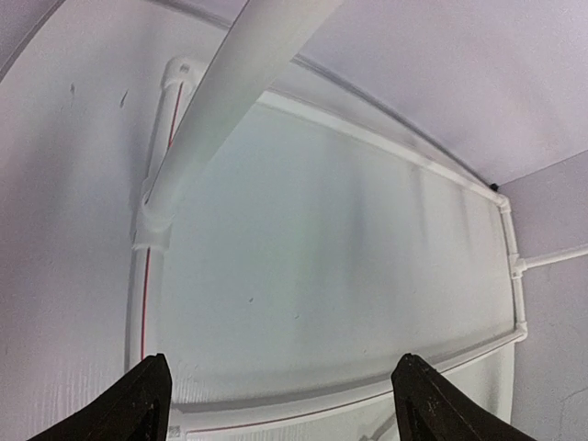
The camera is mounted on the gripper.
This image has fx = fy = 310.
<question>Need the farther of the spot at pixel 233,59 and the spot at pixel 36,143 from the camera.</question>
<answer>The spot at pixel 36,143.</answer>
<question>depth of the spot at pixel 456,362
Report lengths in cm.</question>
<answer>About 47 cm.</answer>
<question>Estimate the camera's range to the spot at pixel 303,163. Report lengths in cm.</question>
<answer>About 41 cm.</answer>
<question>What's the z-distance of the spot at pixel 75,367 from the camera, in cm?</question>
<answer>About 21 cm.</answer>
<question>What's the depth to the spot at pixel 460,400, in cm?</question>
<answer>About 6 cm.</answer>
<question>What distance separates the spot at pixel 126,385 from the camera, in cm?</question>
<answer>About 7 cm.</answer>
